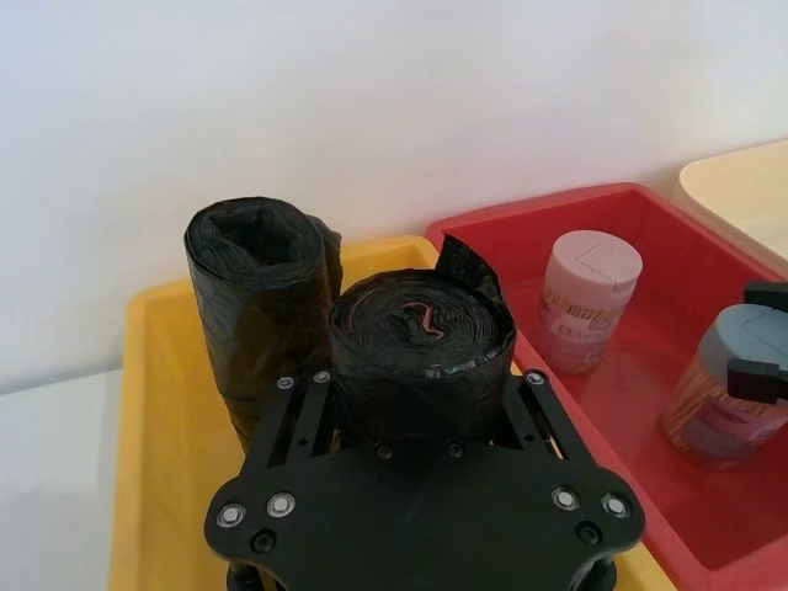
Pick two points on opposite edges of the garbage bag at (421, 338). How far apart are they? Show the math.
Physical span ≈ 4.9 cm
Edges: (330, 340), (515, 337)
Span in the image = sqrt((515 - 330)^2 + (340 - 337)^2) = 185 px
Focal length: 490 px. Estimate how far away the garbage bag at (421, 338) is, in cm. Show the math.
Distance from the camera = focal length * physical span / span in the image = 490 * 4.9 / 185 = 13.0 cm
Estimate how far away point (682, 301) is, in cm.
35.9
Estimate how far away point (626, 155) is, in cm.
36.2
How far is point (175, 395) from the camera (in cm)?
27.4
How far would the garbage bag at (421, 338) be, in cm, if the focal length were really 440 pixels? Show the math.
Distance from the camera = focal length * physical span / span in the image = 440 * 4.9 / 185 = 11.7 cm
